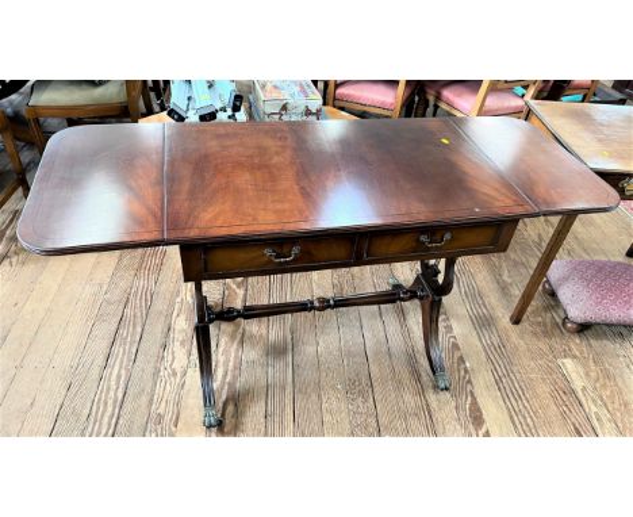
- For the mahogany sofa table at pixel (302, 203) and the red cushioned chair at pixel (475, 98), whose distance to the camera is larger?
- the red cushioned chair
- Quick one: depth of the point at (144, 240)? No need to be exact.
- 1.2m
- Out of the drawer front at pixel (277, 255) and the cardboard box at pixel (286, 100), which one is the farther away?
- the cardboard box
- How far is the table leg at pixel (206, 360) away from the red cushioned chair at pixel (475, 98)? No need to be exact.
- 1.6m
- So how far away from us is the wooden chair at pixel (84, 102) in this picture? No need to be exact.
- 2.3m
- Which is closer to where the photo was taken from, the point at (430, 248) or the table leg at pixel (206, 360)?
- the point at (430, 248)
